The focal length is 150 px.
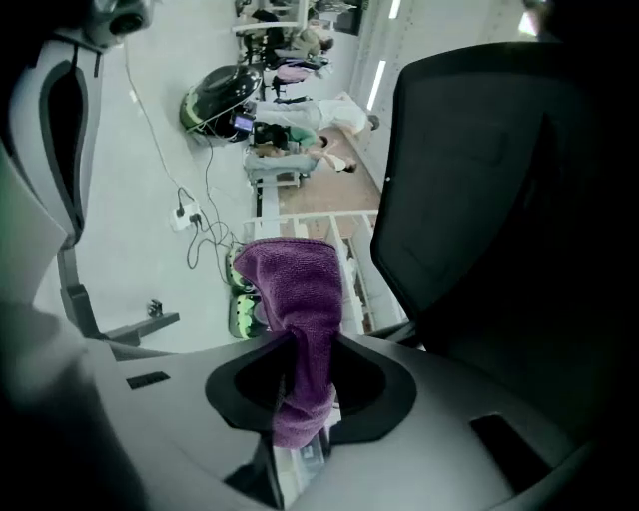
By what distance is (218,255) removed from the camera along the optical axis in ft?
3.01

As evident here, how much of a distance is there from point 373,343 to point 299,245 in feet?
0.26

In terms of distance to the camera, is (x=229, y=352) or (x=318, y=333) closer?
(x=229, y=352)

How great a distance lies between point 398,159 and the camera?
0.471 feet

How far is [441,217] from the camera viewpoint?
0.11m

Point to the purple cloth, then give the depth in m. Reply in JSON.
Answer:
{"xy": [300, 299], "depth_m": 0.096}

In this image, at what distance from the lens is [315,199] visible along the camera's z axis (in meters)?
2.71

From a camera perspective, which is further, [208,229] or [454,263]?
[208,229]

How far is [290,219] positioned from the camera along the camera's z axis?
1.67 meters

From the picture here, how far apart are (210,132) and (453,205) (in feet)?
3.25

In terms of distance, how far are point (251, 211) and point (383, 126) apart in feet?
12.02

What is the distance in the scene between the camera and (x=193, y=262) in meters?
0.63

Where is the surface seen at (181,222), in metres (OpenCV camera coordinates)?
(-0.583, -0.142, 0.514)

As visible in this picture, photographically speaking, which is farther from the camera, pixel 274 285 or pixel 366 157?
pixel 366 157

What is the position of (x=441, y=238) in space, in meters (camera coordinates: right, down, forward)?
(0.114, -0.015, 0.114)

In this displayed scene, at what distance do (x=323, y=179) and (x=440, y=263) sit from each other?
326.9 cm

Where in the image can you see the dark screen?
[479,180]

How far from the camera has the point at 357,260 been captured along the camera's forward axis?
2.20 metres

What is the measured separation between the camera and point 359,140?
12.161ft
